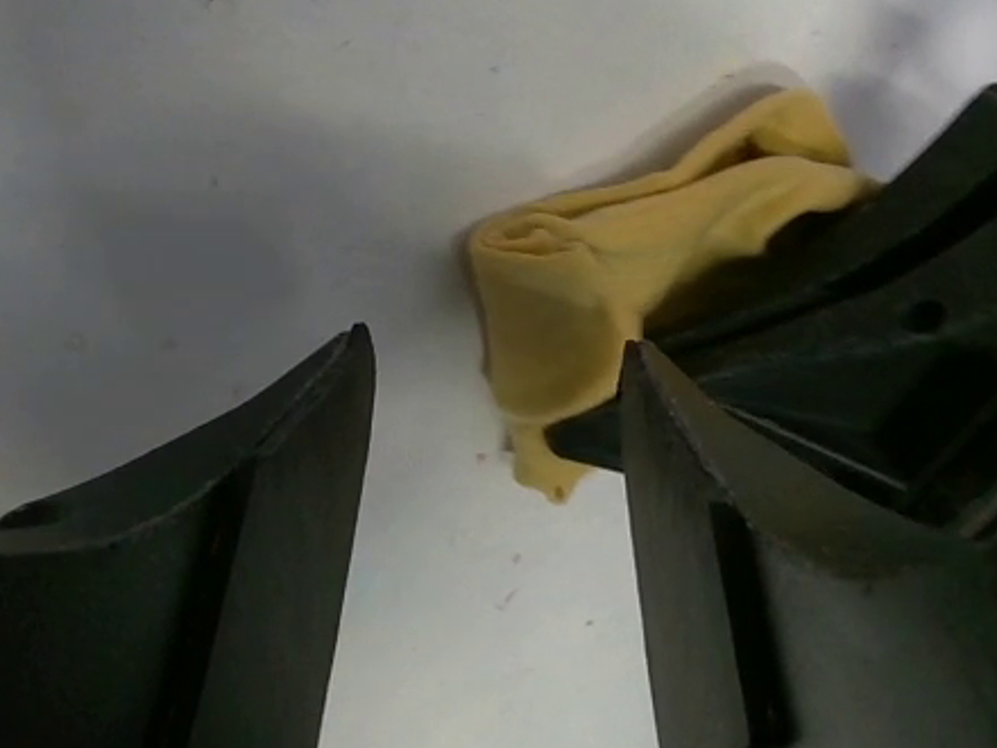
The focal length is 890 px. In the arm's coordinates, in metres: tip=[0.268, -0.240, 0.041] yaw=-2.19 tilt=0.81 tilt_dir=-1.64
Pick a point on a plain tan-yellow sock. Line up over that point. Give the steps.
Plain tan-yellow sock: pixel (576, 266)
Going straight down, the gripper lands at: (399, 288)
Offset right in the image ≈ 0.029 m
Offset up in the image ≈ 0.002 m
Image right, in the arm's axes = (cos(yaw), sin(yaw)) = (cos(-2.19), sin(-2.19)) = (-0.580, -0.814)
Image up, in the arm's axes = (-sin(yaw), cos(yaw)) = (0.814, -0.580)
Move = offset right × image right + offset up × image up = 0.029 × (-0.580, -0.814) + 0.002 × (0.814, -0.580) = (-0.015, -0.025) m
Goal = tip + move = (0.268, -0.240) + (-0.015, -0.025) = (0.253, -0.265) m
Length of the move = √((-0.015)² + (-0.025)²) = 0.029 m
Lined up before the move (within 0.02 m)? 0.029 ≥ 0.02, so no
